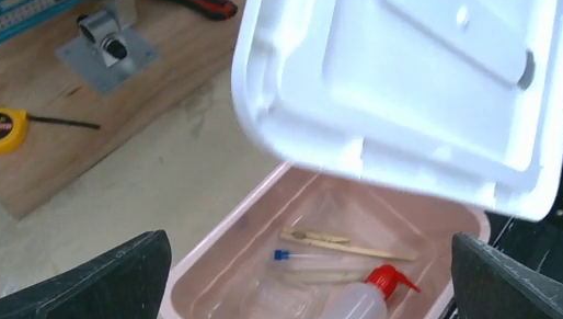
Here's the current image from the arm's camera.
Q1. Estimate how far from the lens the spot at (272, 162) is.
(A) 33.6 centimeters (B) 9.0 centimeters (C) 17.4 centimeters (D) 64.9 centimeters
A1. (D)

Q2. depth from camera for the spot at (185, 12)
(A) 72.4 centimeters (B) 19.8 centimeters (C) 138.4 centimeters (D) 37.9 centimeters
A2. (A)

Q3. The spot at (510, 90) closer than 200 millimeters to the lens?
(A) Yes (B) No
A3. (B)

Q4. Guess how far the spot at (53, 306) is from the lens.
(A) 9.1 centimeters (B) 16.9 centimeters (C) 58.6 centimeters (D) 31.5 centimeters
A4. (A)

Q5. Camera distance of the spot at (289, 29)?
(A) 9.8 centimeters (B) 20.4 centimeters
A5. (B)

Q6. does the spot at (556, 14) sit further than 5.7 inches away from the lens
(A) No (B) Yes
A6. (B)

